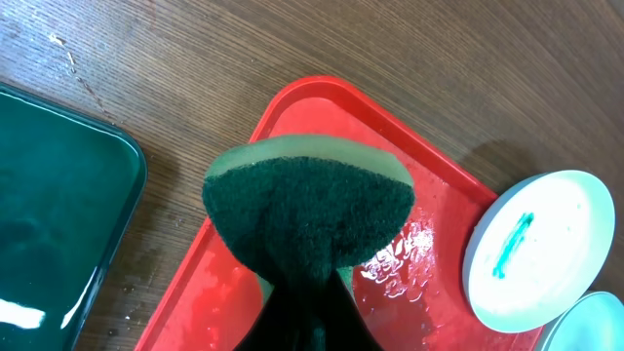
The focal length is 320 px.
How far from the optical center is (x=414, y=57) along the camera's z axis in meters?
0.275

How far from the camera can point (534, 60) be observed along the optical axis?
12.86 inches

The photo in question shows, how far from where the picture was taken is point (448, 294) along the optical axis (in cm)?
32.8

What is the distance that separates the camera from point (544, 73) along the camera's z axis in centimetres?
33.5

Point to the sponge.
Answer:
(307,204)

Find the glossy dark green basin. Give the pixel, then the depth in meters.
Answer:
[49, 224], 0.194 meters

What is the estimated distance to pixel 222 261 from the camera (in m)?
0.239

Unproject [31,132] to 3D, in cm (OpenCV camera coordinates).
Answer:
(-16.5, -2.6, 18.4)

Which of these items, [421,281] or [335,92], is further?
[421,281]

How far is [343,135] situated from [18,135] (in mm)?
211

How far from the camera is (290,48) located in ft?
0.775

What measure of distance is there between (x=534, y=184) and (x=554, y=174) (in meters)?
0.019

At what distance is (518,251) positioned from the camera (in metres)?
0.336

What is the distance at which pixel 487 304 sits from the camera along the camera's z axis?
13.39 inches

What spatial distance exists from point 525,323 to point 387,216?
0.369 metres

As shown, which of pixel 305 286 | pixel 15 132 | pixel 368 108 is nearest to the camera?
pixel 305 286

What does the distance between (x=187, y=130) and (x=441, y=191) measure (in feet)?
0.759

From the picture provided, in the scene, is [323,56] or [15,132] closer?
[15,132]

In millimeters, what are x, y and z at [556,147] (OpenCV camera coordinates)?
(279, -33, 359)
